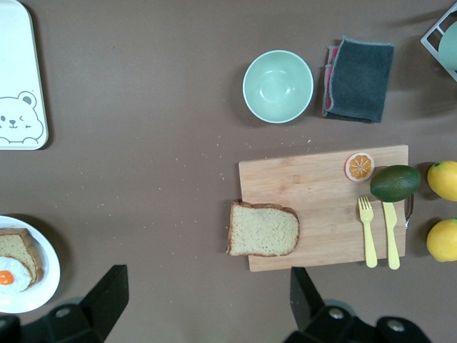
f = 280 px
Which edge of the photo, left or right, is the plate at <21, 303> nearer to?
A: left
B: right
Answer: A
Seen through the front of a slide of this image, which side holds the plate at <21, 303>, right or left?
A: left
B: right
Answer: A
